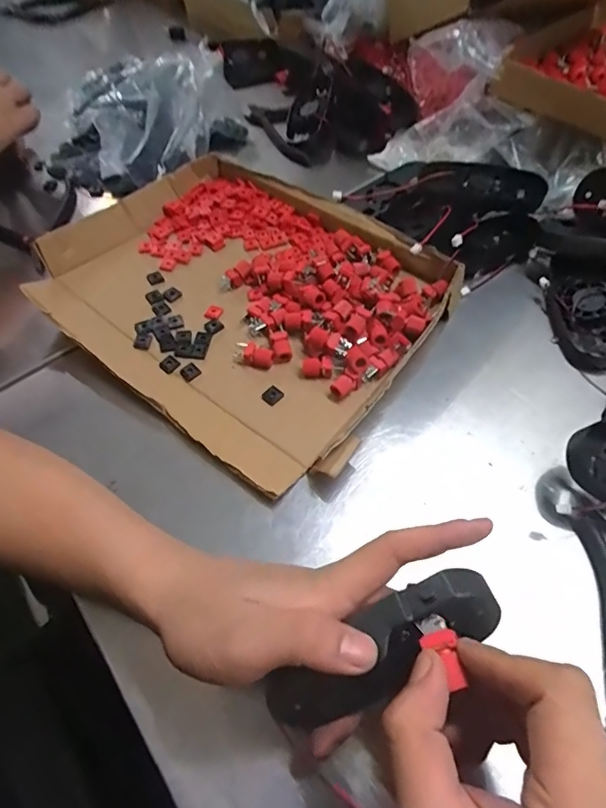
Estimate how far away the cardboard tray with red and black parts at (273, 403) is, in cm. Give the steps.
Edge pixels: (41, 236), (357, 448)
True size ≈ 34.8 cm
Size in the image = √((357 − 41)² + (448 − 236)²) = 381 px
Focal length ≈ 480 px
Distance = focal length × true size ÷ size in the image = 480 × 34.8 ÷ 381 = 43.8 cm
